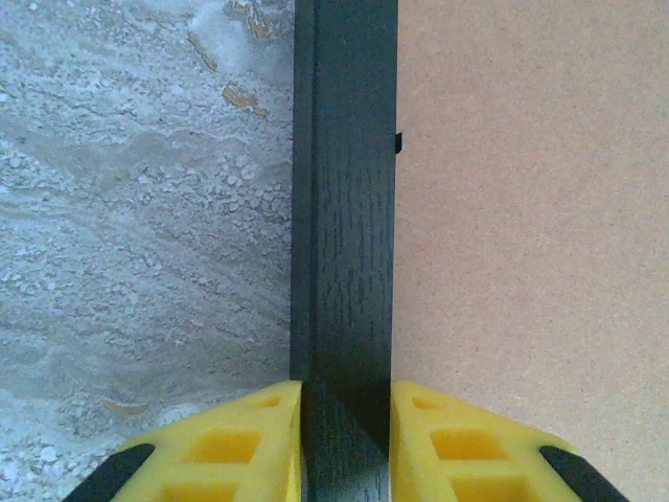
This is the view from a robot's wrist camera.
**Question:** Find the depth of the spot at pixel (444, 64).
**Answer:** Approximately 11.5 cm.

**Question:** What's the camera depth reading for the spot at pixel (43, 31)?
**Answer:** Approximately 8.8 cm.

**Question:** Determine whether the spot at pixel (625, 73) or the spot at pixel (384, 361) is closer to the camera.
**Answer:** The spot at pixel (384, 361).

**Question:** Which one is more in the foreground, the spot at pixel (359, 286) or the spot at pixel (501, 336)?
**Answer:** The spot at pixel (359, 286).

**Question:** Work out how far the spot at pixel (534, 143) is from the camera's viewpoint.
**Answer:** Approximately 12.5 cm.

